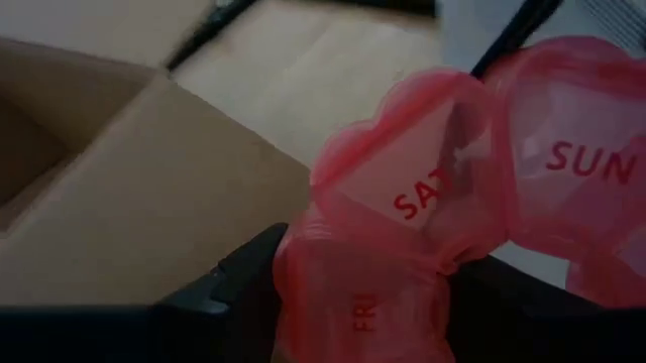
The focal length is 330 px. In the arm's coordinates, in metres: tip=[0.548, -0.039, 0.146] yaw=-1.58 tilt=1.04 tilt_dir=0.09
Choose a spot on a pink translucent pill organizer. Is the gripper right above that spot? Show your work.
Pink translucent pill organizer: at (424, 202)
Where the gripper would land: (355, 241)
Gap right in the image ~ 0.019 m
Gap up in the image ~ -0.010 m, after correcting for the viewing angle (in raw pixels, the point is above the landing spot)
Image right, in the arm's axes = (cos(yaw), sin(yaw)) = (cos(-1.58), sin(-1.58)) = (-0.009, -1.000)
Image up, in the arm's axes = (-sin(yaw), cos(yaw)) = (1.000, -0.009)
Move = gap right * image right + gap up * image up = 0.019 * (-0.009, -1.000) + (-0.010) * (1.000, -0.009) = (-0.010, -0.019) m
Goal = tip + move = (0.548, -0.039) + (-0.010, -0.019) = (0.538, -0.058) m
Length of the move = sqrt((-0.010)**2 + (-0.019)**2) = 0.021 m
Lined up (within 0.02 m)? 0.021 >= 0.02, so no
